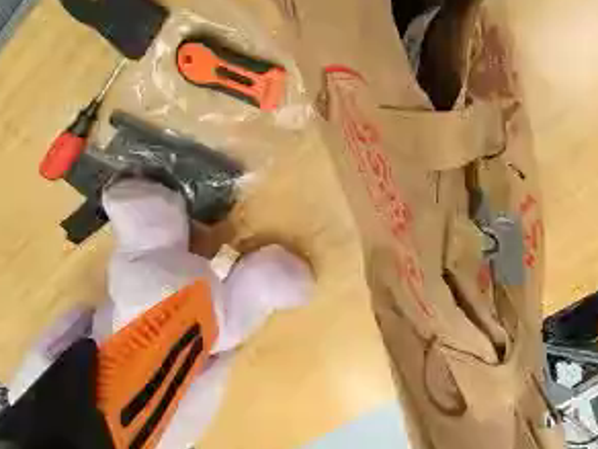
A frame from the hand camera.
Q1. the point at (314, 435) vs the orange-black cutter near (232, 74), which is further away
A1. point at (314, 435)

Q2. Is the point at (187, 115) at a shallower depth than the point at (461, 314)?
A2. No.

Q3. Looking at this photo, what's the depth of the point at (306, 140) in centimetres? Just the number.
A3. 51.9

